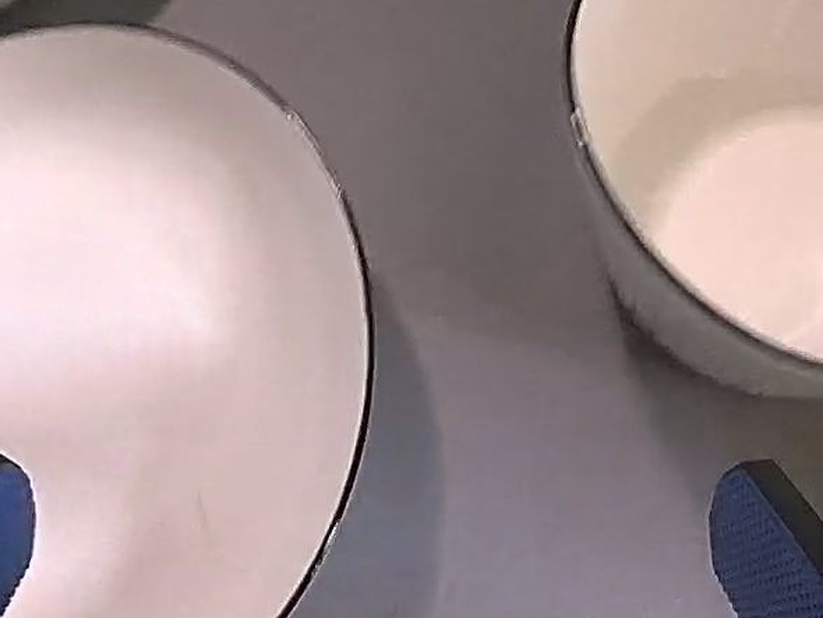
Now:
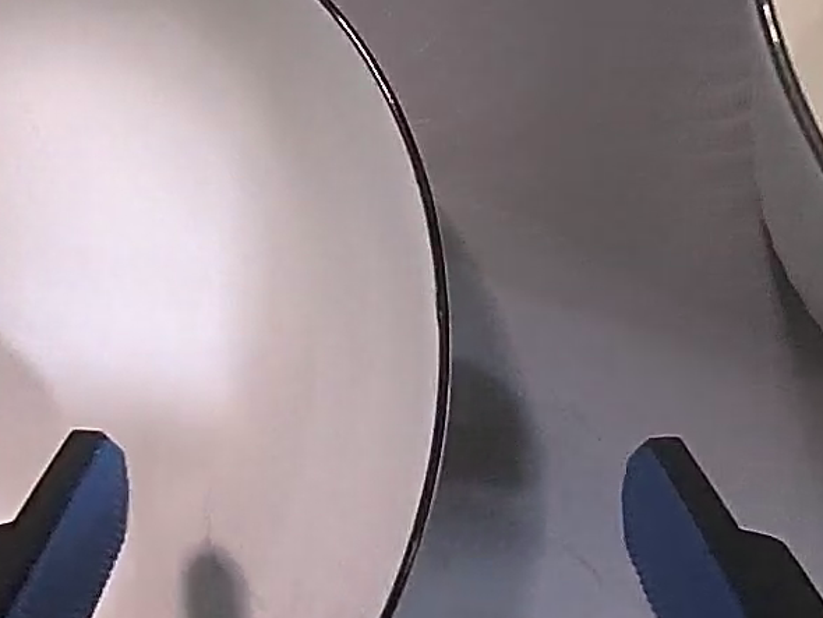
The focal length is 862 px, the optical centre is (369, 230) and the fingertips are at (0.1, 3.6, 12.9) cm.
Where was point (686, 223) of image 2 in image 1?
[551, 266]
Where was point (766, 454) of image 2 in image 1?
[616, 430]
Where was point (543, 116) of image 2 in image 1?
[446, 192]
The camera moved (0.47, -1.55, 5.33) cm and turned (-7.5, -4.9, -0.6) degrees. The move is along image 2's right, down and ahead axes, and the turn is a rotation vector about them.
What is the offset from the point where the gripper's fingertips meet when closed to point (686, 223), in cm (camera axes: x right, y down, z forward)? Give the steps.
Same point in image 1: (551, 266)
Lens distortion: small
Corrected for the turn = (551, 266) rotated by (7.5, 4.9, 0.6) degrees = (631, 155)
Shift in y = 155 − 223 = -68 px
Pixels from centre = 155 − 230 = -75 px
Depth = (focal length × move down − pixels from centre × move ahead) ÷ shift = (862 × (-1.55) − (-75) × 5.33) ÷ (-68) = (-1336.1 − (-399.75)) ÷ (-68) = -936.35 ÷ (-68) = 13.8 cm
Right of the camera ≈ 5.3 cm
Down from the camera ≈ -0.1 cm
From the fingertips = (right, down, depth) − fingertips = (5.3, -0.1, 13.8) − (0.1, 3.6, 12.9) = (5.2, -3.7, 0.9) cm
Would the fingertips close on that exact spot? no
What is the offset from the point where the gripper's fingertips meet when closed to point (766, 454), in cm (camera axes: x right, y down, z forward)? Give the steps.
Same point in image 1: (616, 430)
Lens distortion: too large to triangulate
Depth by eye ≈ 12.6 cm
Right of the camera ≈ 6.5 cm
Down from the camera ≈ 3.6 cm
From the fingertips = (right, down, depth) − fingertips = (6.5, 3.6, 12.6) − (0.1, 3.6, 12.9) = (6.4, 0.0, -0.3) cm
Would the fingertips close on that exact spot? no
